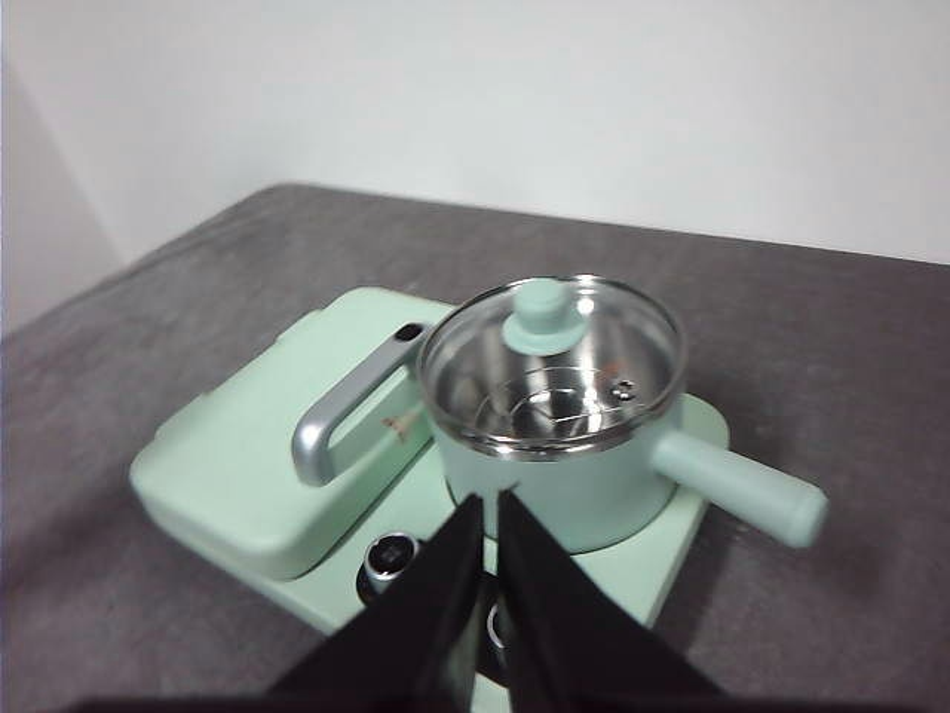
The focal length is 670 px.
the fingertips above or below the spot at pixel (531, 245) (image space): Below
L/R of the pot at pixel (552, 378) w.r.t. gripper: Right
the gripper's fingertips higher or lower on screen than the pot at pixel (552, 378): Lower
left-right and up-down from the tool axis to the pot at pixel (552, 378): 3.8 centimeters right, 8.1 centimeters down
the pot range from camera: 38.9 centimeters
